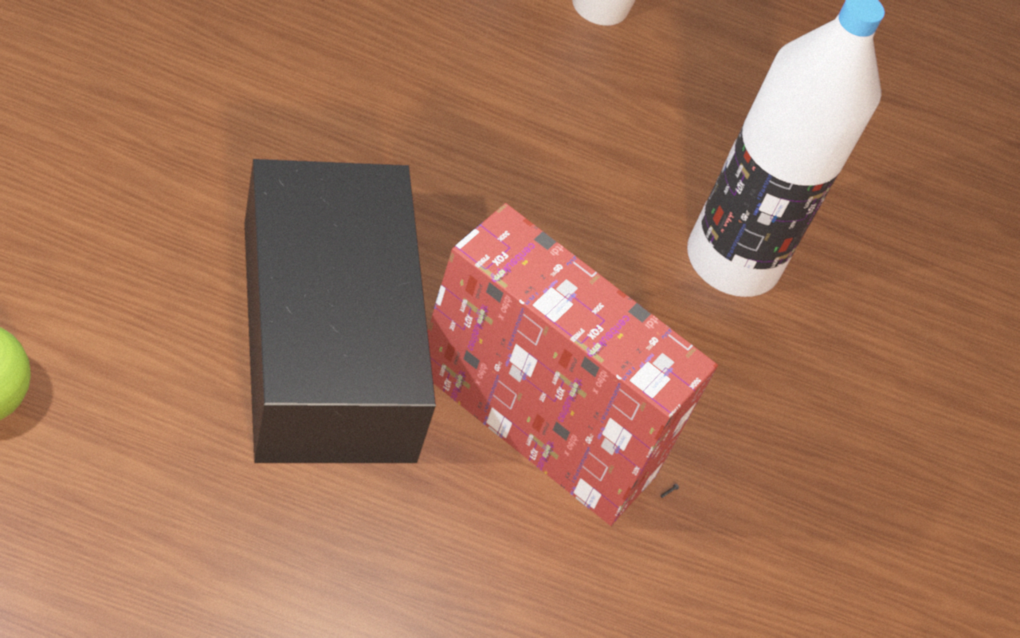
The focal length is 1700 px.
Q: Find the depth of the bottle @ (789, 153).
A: Somewhere near 4.4 ft.
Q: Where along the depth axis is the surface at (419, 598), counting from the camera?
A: Somewhere near 4.1 ft.
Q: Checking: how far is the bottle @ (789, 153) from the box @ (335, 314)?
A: Somewhere around 1.2 ft.
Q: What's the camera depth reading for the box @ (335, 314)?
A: 4.2 ft, roughly.
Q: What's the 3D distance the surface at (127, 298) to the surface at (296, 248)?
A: I get 0.5 ft.
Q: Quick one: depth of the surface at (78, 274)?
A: Estimated at 4.5 ft.
